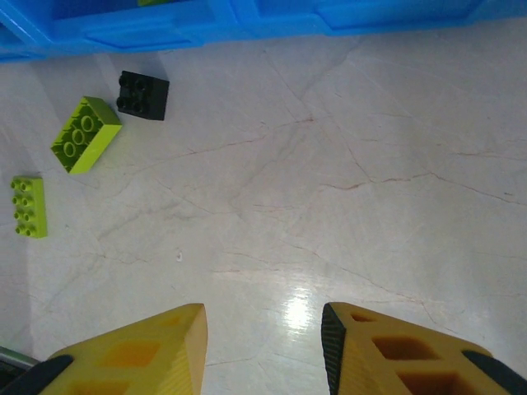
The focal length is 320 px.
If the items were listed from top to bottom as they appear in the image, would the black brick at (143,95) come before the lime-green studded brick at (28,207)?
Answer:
yes
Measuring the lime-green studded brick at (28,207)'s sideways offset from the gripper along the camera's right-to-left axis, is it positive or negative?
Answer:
positive
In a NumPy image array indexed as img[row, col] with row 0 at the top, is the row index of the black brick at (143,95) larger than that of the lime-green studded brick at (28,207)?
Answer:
no
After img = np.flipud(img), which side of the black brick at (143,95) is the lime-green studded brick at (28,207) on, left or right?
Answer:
left
